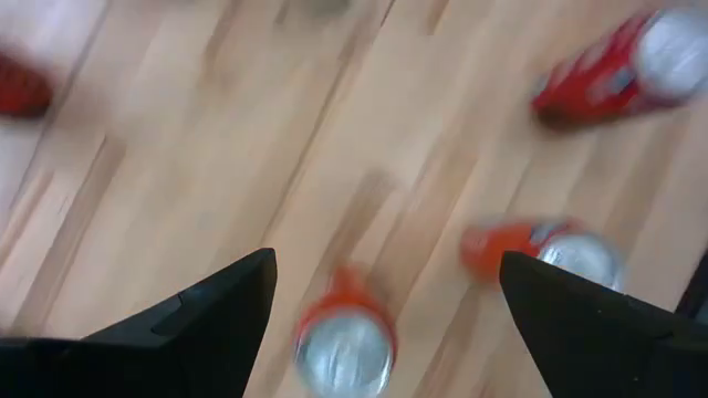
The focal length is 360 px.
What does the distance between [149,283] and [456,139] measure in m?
0.30

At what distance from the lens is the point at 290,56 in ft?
1.04

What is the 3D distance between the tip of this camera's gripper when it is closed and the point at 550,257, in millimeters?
141

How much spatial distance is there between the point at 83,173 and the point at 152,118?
77 millimetres

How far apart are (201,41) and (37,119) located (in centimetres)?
15.8

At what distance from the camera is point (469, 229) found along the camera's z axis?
317 millimetres

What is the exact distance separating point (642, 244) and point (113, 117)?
0.49 metres

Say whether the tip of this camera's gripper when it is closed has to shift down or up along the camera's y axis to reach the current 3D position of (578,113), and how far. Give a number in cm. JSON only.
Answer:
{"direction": "up", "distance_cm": 8.5}

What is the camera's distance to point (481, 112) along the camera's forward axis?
325mm

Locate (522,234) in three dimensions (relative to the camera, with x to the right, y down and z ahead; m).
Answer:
(0.105, 0.021, 0.226)

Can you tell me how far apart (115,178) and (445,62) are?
31.1 centimetres

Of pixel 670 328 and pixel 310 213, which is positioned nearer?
pixel 670 328

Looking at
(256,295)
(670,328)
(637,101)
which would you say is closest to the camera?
(670,328)

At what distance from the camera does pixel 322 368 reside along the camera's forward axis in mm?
198

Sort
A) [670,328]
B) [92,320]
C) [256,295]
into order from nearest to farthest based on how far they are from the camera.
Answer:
1. [670,328]
2. [256,295]
3. [92,320]

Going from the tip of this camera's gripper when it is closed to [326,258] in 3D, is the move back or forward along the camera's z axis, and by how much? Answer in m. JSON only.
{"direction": "forward", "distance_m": 0.212}

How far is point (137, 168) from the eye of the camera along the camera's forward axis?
31.4 cm

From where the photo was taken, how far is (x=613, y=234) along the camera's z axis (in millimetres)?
330

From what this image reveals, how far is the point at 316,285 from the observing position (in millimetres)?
321

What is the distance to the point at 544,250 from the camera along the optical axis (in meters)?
0.21

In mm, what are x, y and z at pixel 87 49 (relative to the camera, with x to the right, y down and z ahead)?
(-236, -134, 310)

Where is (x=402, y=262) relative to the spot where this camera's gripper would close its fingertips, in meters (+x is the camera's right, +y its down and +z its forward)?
(0.030, 0.035, 0.214)

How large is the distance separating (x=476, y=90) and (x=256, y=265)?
294 mm

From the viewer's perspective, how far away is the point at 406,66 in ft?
1.05

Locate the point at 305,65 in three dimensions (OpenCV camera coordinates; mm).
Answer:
(-46, -122, 318)

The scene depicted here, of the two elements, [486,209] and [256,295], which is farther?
[486,209]

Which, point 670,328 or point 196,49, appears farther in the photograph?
point 196,49
